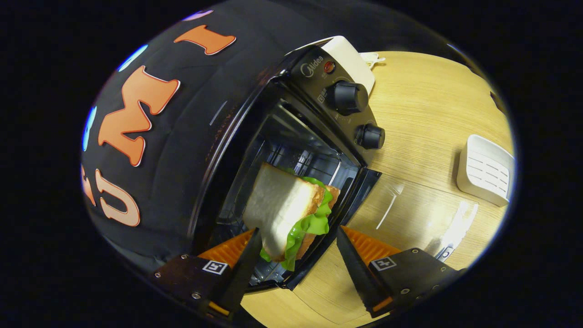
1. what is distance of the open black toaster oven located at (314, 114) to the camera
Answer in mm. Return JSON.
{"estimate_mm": 93}
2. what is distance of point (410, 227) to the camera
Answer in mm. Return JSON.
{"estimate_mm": 127}
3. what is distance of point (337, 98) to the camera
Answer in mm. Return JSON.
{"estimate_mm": 90}
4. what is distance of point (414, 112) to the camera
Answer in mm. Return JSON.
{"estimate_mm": 168}
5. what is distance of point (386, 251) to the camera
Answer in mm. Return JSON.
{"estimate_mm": 80}
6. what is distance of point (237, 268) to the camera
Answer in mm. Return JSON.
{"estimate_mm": 72}
